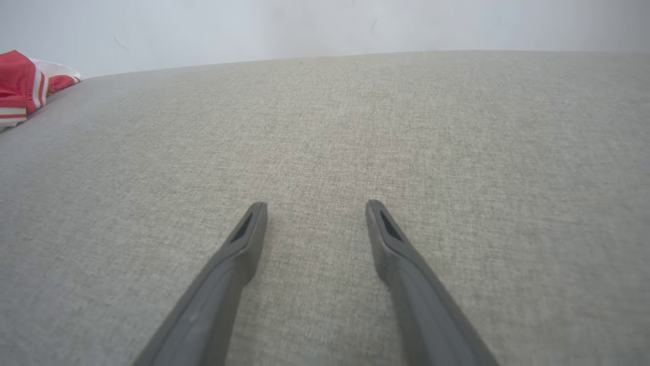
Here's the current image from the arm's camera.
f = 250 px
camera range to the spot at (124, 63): 596 mm
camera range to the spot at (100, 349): 81 mm
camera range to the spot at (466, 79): 168 mm
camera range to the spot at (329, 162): 124 mm
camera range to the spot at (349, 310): 78 mm
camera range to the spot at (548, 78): 155 mm
